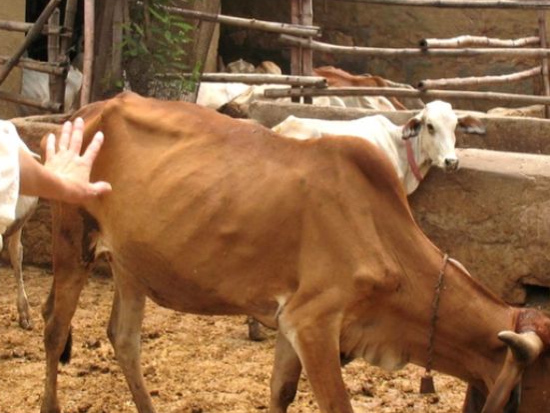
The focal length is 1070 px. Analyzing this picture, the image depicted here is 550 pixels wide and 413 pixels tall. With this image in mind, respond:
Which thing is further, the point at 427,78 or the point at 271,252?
the point at 427,78

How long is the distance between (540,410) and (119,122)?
238cm

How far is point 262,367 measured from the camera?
617 cm

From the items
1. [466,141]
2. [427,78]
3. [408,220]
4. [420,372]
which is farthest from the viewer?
[427,78]

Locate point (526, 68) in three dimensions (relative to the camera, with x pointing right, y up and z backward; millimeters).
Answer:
(3101, 1699, -13173)

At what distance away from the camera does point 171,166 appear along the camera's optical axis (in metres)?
4.90

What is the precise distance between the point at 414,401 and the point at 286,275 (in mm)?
1492

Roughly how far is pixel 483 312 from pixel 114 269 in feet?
6.02

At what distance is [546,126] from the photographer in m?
8.73

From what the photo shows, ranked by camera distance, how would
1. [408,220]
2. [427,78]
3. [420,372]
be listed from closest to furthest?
[408,220], [420,372], [427,78]

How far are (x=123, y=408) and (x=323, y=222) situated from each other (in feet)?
5.70

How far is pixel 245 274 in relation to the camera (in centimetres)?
459

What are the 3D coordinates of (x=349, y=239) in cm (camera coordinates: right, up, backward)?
(31, -14, -440)

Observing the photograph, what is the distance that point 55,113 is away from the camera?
911 centimetres

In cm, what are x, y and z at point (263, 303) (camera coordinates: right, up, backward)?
(-5, -41, -458)

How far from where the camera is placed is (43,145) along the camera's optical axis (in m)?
2.83

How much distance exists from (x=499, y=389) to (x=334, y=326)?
0.71 m

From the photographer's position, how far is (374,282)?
14.2 ft

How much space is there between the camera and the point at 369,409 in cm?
552

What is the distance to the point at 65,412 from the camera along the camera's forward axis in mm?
5431

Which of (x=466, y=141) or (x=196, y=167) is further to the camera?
(x=466, y=141)

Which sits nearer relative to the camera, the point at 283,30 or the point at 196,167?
the point at 196,167

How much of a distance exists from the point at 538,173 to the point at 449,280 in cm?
259
